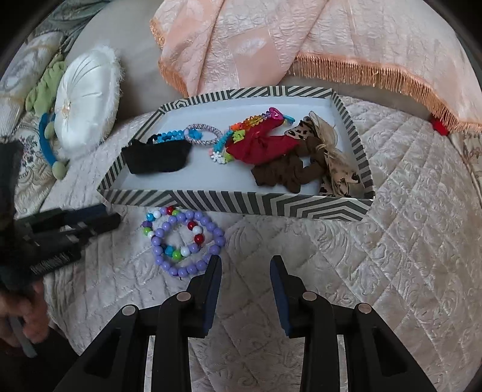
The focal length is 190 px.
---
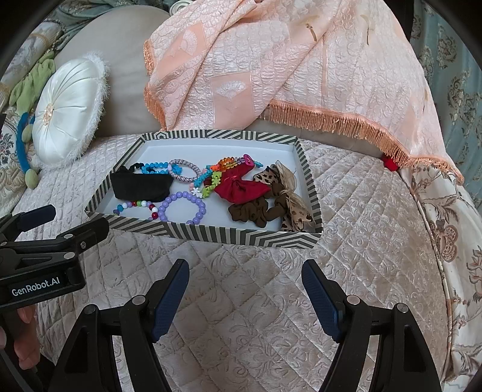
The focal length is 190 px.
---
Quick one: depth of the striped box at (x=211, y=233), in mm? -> 206mm or so.
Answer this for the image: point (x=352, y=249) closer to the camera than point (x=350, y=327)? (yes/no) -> No.
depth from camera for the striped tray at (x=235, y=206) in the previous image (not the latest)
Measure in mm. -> Its depth is about 168mm.
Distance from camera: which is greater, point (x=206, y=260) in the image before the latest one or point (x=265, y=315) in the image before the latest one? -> My answer is point (x=206, y=260) in the image before the latest one.
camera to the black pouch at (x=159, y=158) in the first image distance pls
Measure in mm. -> Estimated at 215mm.
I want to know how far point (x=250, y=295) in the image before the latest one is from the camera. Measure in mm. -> Close to 137mm.
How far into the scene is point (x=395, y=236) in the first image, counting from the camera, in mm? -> It's 133mm away.
